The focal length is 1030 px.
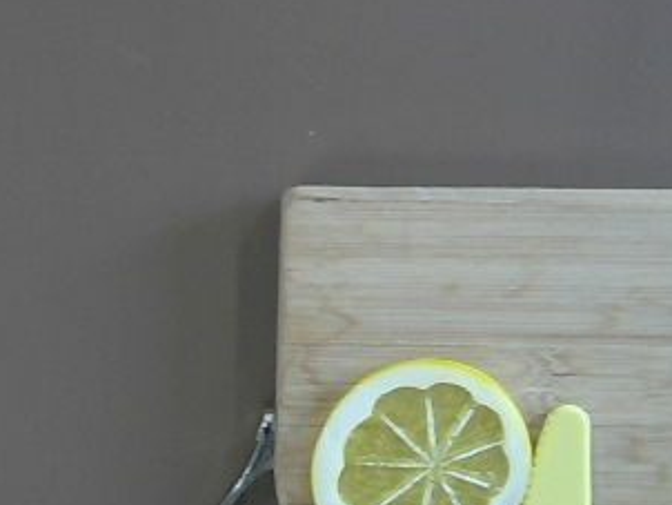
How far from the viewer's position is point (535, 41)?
284mm

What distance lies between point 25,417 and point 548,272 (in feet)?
0.490

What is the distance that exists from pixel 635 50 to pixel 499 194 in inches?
2.27

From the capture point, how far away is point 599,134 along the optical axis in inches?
11.42

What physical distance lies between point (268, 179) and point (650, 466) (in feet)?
0.429

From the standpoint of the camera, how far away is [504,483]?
0.924 feet

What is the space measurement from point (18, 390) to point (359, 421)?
0.314 ft

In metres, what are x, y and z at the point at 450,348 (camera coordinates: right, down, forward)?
(0.030, 0.025, 0.278)

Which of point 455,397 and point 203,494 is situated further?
point 203,494

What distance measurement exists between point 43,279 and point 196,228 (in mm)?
45

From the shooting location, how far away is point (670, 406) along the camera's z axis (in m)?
0.287

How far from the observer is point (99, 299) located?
28.5 centimetres

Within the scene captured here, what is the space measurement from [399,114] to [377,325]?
0.058 m

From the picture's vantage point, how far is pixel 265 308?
0.290 metres

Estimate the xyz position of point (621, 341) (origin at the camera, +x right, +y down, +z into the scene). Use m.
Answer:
(0.077, 0.024, 0.283)

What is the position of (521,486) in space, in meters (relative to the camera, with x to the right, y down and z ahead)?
(0.050, 0.062, 0.282)

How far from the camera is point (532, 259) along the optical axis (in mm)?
277

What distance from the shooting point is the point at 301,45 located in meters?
0.279

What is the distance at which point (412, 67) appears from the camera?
0.282 m

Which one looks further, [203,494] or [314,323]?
[203,494]
